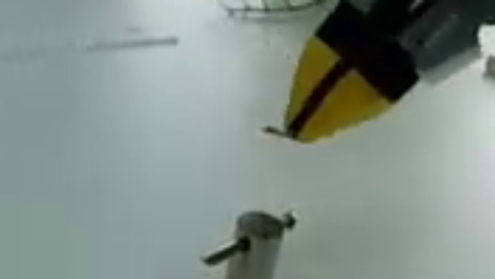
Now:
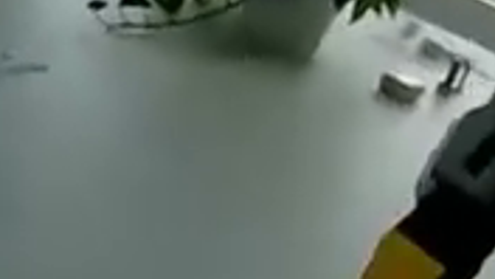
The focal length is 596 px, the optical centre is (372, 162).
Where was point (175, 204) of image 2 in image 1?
[307, 148]
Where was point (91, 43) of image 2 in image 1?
[215, 22]
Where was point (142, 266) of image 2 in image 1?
[280, 192]
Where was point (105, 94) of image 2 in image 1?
[233, 63]
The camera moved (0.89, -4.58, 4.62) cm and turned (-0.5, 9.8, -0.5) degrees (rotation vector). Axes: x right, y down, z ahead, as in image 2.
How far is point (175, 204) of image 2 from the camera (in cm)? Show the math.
In image 1: (307, 148)
Lens distortion: too large to triangulate
Depth ≈ 40.4 cm
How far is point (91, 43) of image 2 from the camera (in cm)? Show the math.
In image 1: (215, 22)
Lens distortion: too large to triangulate
Depth ≈ 61.9 cm
